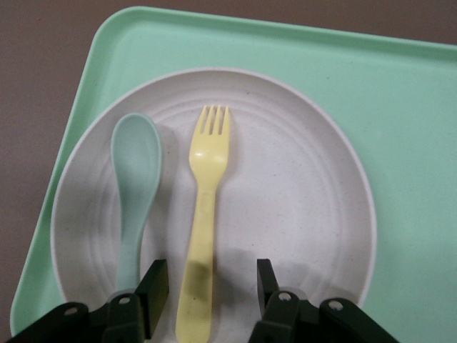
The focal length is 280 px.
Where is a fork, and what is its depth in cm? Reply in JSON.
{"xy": [208, 153], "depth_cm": 17.2}
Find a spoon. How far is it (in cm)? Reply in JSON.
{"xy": [136, 139], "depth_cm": 17.0}
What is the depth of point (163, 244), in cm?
17.9
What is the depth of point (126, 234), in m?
0.165
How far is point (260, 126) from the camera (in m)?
0.181
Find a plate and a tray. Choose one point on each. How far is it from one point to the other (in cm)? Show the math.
Plate: pixel (294, 206), depth ≈ 17.5 cm
Tray: pixel (388, 89), depth ≈ 18.3 cm
Gap in the image plane ≈ 10.1 cm
Depth gap = 18.3 − 17.5 = 0.8 cm
Distance = √(gap in the image plane² + depth gap²) = √(10.1² + 0.8²) = 10.1 cm
